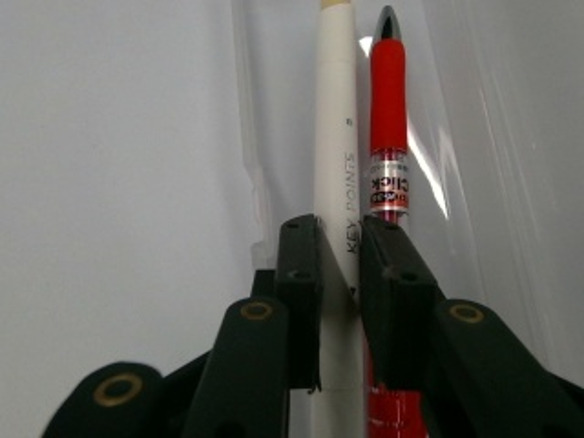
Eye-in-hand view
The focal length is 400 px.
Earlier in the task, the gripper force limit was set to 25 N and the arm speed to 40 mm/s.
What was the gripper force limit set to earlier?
25 N

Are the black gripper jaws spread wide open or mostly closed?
mostly closed

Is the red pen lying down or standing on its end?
lying down

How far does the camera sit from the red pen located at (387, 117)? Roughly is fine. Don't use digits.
Five inches

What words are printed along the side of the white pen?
KEY POINTS

